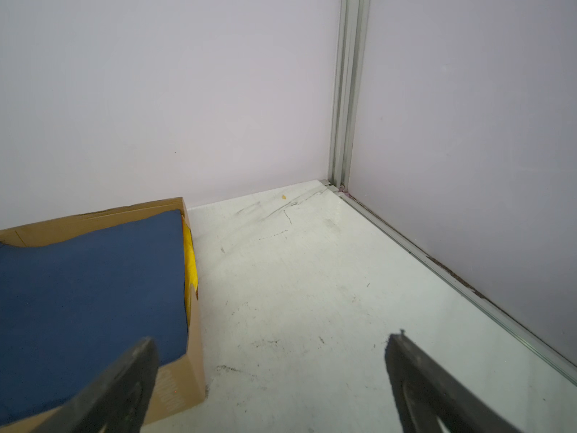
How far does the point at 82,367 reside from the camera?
15.2 cm

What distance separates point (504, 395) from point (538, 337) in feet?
0.446

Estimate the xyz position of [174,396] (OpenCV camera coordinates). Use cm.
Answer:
(-7.6, 11.1, 15.8)

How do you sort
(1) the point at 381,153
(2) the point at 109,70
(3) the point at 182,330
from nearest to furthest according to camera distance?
(3) the point at 182,330 → (2) the point at 109,70 → (1) the point at 381,153

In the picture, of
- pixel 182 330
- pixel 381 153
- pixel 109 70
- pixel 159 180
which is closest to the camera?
pixel 182 330

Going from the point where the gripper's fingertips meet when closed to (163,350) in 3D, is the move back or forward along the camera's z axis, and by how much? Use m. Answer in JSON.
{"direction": "forward", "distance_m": 0.065}

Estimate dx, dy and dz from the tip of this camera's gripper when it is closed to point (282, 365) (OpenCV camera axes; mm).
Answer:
(3, 64, 104)

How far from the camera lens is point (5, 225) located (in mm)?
317

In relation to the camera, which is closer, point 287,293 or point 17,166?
point 287,293

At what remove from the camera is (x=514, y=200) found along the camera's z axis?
0.270 meters

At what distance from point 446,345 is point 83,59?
482 mm

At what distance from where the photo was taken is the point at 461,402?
0.217 feet

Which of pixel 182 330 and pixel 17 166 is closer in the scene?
pixel 182 330

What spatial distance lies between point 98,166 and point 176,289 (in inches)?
10.20

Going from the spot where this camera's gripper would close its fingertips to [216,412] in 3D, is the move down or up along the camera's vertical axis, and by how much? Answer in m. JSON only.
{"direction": "down", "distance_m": 0.081}

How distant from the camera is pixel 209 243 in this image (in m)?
0.321

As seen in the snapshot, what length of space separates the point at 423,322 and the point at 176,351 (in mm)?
212

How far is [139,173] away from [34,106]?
0.138m

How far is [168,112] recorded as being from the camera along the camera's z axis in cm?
34.2

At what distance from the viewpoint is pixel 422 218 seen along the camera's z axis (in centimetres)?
37.3

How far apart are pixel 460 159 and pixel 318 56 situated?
0.257 m

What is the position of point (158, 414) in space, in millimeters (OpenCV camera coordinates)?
(-88, 125, 161)

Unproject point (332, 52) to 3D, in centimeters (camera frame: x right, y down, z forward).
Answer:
(7.2, -25.7, 40.6)

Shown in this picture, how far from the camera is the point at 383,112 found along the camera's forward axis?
15.37 inches

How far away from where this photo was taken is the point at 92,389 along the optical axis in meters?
0.065

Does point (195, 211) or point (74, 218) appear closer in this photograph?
point (74, 218)

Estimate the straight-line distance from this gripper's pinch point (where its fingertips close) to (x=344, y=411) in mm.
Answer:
123
